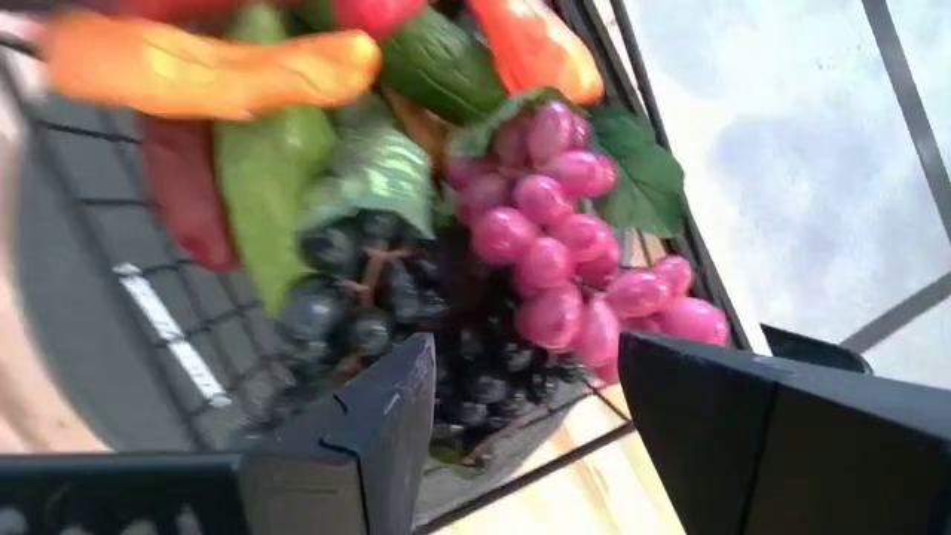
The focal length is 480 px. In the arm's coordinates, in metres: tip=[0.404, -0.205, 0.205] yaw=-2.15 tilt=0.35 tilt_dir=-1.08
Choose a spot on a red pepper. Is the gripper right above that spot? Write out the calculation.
Red pepper: pixel (176, 140)
Spot straight below the gripper: (476, 307)
Offset right in the image ≈ -0.120 m
Offset up in the image ≈ 0.067 m
Image right, in the arm's axes = (cos(yaw), sin(yaw)) = (cos(-2.15), sin(-2.15)) = (-0.547, -0.837)
Image up, in the arm's axes = (-sin(yaw), cos(yaw)) = (0.837, -0.547)
Move = offset right * image right + offset up * image up = -0.120 * (-0.547, -0.837) + 0.067 * (0.837, -0.547) = (0.122, 0.064) m
New position = tip + move = (0.404, -0.205) + (0.122, 0.064) = (0.526, -0.141) m
Distance to move = sqrt(0.122^2 + 0.064^2) = 0.138 m
Lined up (within 0.02 m)? 0.138 >= 0.02, so no
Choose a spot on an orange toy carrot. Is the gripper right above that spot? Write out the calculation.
Orange toy carrot: pixel (543, 58)
Spot straight below the gripper: (476, 307)
Offset right in the image ≈ 0.029 m
Offset up in the image ≈ 0.102 m
Image right, in the arm's axes = (cos(yaw), sin(yaw)) = (cos(-2.15), sin(-2.15)) = (-0.547, -0.837)
Image up, in the arm's axes = (-sin(yaw), cos(yaw)) = (0.837, -0.547)
Move = offset right * image right + offset up * image up = 0.029 * (-0.547, -0.837) + 0.102 * (0.837, -0.547) = (0.070, -0.080) m
New position = tip + move = (0.404, -0.205) + (0.070, -0.080) = (0.474, -0.285) m
Distance to move = sqrt(0.070^2 + (-0.080)^2) = 0.106 m
Lined up (within 0.02 m)? 0.106 >= 0.02, so no
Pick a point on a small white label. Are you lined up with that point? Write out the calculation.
Small white label: pixel (134, 281)
Spot straight below the gripper: (476, 307)
Offset right in the image ≈ -0.184 m
Offset up in the image ≈ 0.002 m
Image right, in the arm's axes = (cos(yaw), sin(yaw)) = (cos(-2.15), sin(-2.15)) = (-0.547, -0.837)
Image up, in the arm's axes = (-sin(yaw), cos(yaw)) = (0.837, -0.547)
Move = offset right * image right + offset up * image up = -0.184 * (-0.547, -0.837) + 0.002 * (0.837, -0.547) = (0.102, 0.153) m
New position = tip + move = (0.404, -0.205) + (0.102, 0.153) = (0.506, -0.052) m
Distance to move = sqrt(0.102^2 + 0.153^2) = 0.184 m
Lined up (within 0.02 m)? 0.184 >= 0.02, so no
